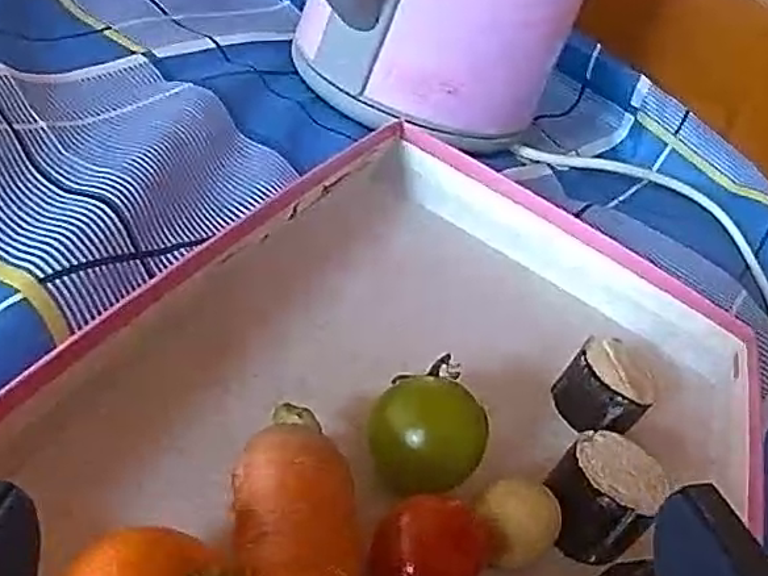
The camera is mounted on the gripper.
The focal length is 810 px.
After rotating the frame by 180°, which direction from the small red tomato @ (428, 560), left or right, would you look to find the carrot @ (296, 495)?
Answer: right
Which direction should a lid resting on the green tomato @ (428, 430) be shifted in the image to cover the carrot @ (296, 495) instead, right or left?
Answer: left
